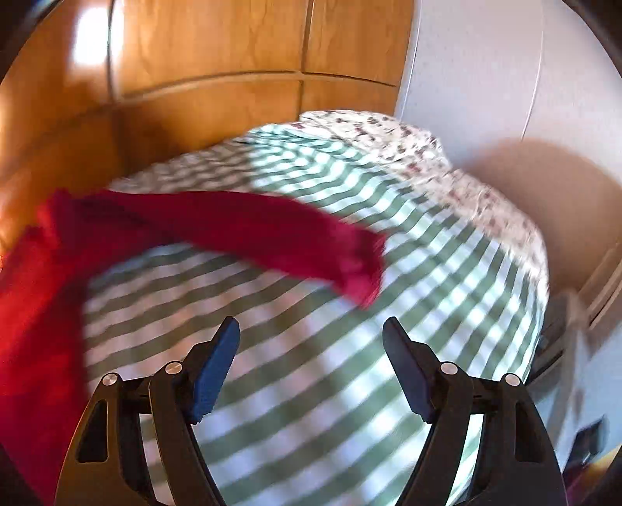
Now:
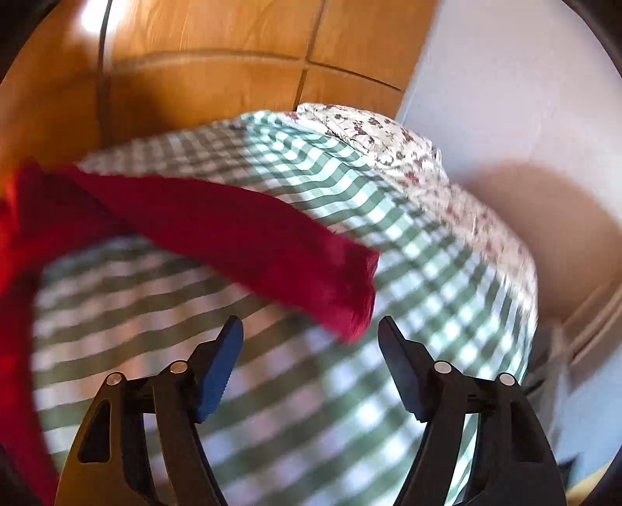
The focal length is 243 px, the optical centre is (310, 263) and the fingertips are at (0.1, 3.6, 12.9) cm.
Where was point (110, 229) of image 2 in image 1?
[151, 240]
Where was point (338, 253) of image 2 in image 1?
[350, 240]
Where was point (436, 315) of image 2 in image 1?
[442, 283]
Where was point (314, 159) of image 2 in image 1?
[322, 163]
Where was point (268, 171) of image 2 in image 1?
[282, 178]
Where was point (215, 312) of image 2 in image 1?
[252, 295]
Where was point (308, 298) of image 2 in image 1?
[327, 276]
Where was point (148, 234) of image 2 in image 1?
[188, 240]
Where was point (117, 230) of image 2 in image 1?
[157, 240]
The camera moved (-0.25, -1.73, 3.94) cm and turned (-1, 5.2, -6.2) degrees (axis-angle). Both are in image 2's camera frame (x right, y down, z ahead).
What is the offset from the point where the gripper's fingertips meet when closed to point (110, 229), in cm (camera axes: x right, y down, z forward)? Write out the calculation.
In image 1: (151, 240)
Lens distortion: significant, but it mostly cancels in the depth
Without the rotation = (151, 240) rotated by (1, -5.2, 6.2) degrees = (121, 215)
Parallax in y = 215 - 229 = -14 px
Pixels from centre = 215 - 263 = -48 px
Depth = (focal length * move down - pixels from centre * move ahead) / parallax = (243 * (-1.73) - (-48) * 3.94) / (-14) = (-420.39 - (-189.12)) / (-14) = -231.27 / (-14) = 16.5 cm
Right of the camera ~ -18.5 cm
Down from the camera ~ -3.1 cm
Offset = (right, down, depth) - fingertips = (-18.5, -3.1, 16.5) - (0.1, 3.6, 12.9) = (-18.6, -6.7, 3.6) cm
Would closing now pinch that exact spot? no
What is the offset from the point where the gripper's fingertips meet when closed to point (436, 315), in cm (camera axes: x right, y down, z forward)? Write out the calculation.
In image 1: (442, 283)
Lens distortion: significant, but it mostly cancels in the depth
Without the rotation = (442, 283) rotated by (1, -5.2, 6.2) degrees = (412, 290)
Parallax in y = 290 - 315 = -25 px
Pixels from centre = 290 - 263 = 27 px
Depth = (focal length * move down - pixels from centre * move ahead) / parallax = (243 * (-1.73) - 27 * 3.94) / (-25) = (-420.39 - 106.38) / (-25) = -526.77 / (-25) = 21.1 cm
Right of the camera ~ 12.3 cm
Down from the camera ~ 5.0 cm
Offset = (right, down, depth) - fingertips = (12.3, 5.0, 21.1) - (0.1, 3.6, 12.9) = (12.2, 1.4, 8.2) cm
Would closing now pinch that exact spot? no
